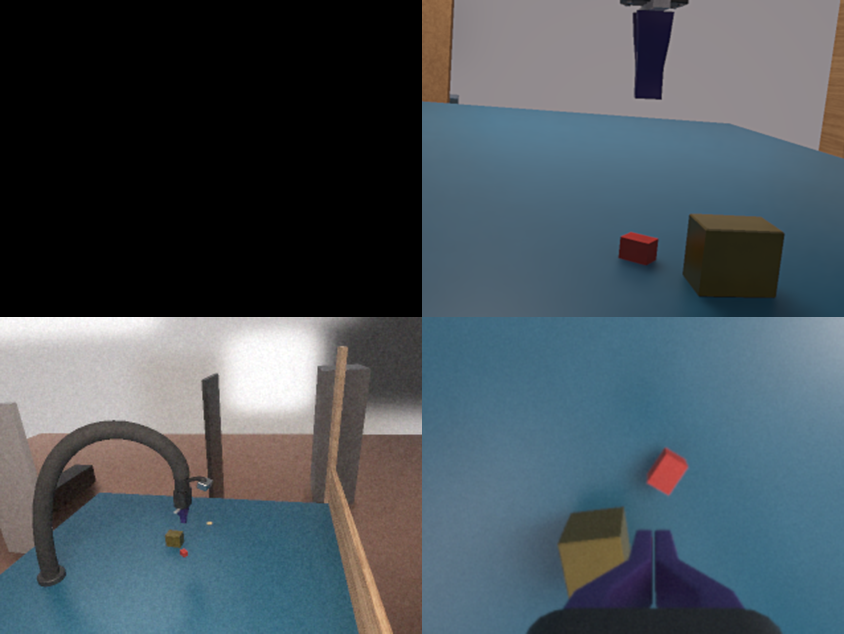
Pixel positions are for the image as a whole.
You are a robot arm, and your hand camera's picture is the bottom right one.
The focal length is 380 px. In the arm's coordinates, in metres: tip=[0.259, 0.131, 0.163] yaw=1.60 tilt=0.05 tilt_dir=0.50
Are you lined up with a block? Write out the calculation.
Block: pixel (666, 470)
Going straight down, the gripper lands at: (649, 459)
Gap right in the picture ≈ 0.012 m
Gap up in the picture ≈ -0.002 m
Picture right, in the arm's axes = (cos(yaw), sin(yaw)) = (cos(1.60), sin(1.60)) = (-0.029, 1.000)
Picture up, in the arm's axes = (-sin(yaw), cos(yaw)) = (-1.000, -0.029)
Move = gap right · picture right + gap up · picture up = 0.012 · (-0.029, 1.000) + (-0.002) · (-1.000, -0.029) = (0.002, 0.012) m
New position = tip + move = (0.259, 0.131) + (0.002, 0.012) = (0.261, 0.143) m
Distance to move = √(0.002² + 0.012²) = 0.012 m
Lined up (within 0.02 m)? 0.012 < 0.02, so yes
